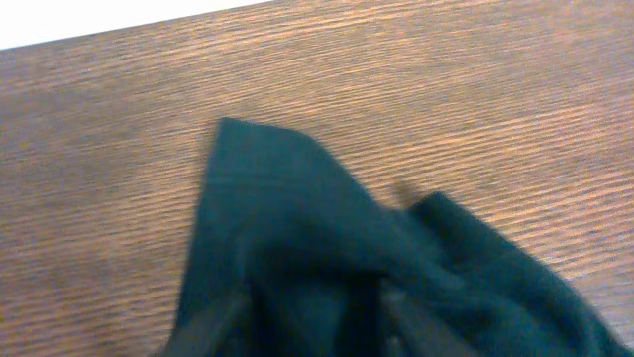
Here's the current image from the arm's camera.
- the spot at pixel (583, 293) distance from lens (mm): 100
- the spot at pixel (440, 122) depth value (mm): 124
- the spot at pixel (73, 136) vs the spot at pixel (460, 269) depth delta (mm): 26
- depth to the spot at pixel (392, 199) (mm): 112
